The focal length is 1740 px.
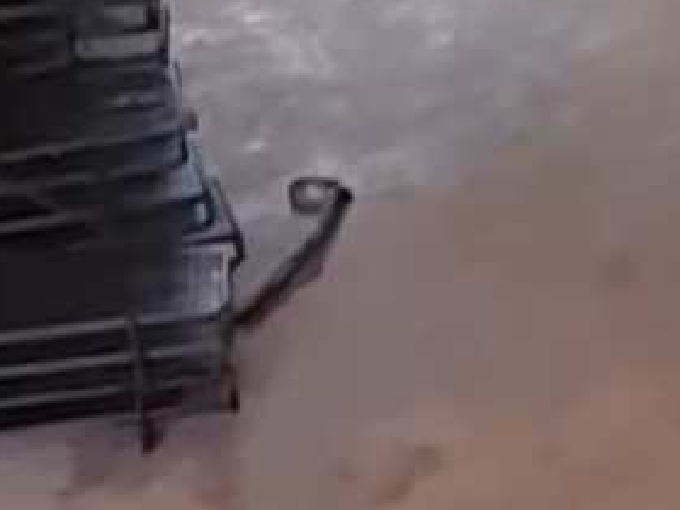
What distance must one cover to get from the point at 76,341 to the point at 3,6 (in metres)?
0.452

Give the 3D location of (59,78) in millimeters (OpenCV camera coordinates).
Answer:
(-314, -200, 2019)

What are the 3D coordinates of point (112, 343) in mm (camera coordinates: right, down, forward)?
(-211, 83, 1683)

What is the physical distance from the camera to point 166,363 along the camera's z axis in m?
1.709

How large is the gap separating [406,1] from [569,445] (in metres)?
1.132

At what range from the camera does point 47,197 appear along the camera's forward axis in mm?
1856

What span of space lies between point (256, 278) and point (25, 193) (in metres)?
0.340

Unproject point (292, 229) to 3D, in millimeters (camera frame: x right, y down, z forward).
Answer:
(-56, -31, 2116)

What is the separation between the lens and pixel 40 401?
1.752 metres

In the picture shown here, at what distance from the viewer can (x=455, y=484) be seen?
1685mm

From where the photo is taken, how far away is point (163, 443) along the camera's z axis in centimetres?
175.6

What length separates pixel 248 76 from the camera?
2.615 m

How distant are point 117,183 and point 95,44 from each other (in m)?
0.224

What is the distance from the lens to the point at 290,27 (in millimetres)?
2654

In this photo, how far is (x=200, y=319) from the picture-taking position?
167.2cm

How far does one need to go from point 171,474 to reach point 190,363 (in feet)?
0.413

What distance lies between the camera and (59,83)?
202.7 cm
